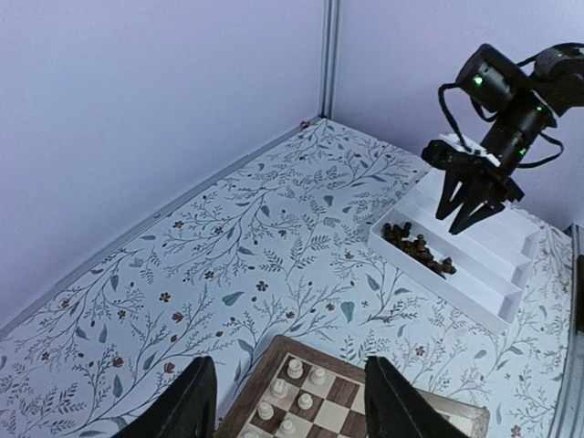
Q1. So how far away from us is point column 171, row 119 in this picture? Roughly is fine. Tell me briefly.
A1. About 0.50 m from the camera.

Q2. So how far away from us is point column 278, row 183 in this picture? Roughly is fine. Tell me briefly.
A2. About 0.60 m from the camera.

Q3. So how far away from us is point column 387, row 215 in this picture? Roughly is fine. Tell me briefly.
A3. About 0.50 m from the camera.

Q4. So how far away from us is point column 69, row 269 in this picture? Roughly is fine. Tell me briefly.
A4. About 0.44 m from the camera.

